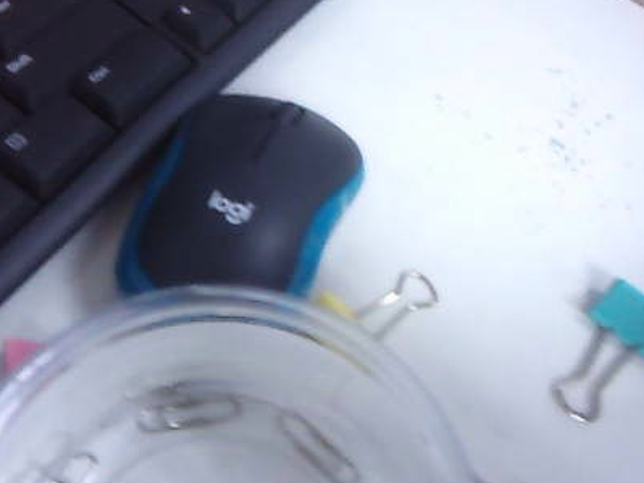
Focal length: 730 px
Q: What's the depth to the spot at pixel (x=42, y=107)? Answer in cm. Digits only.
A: 22.2
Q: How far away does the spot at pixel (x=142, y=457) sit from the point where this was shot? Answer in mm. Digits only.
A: 194
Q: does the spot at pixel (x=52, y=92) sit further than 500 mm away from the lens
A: No.
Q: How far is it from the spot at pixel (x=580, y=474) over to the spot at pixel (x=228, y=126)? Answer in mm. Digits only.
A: 145
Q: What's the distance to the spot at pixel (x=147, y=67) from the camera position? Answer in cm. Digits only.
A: 23.8
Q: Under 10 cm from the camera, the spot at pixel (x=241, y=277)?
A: No.
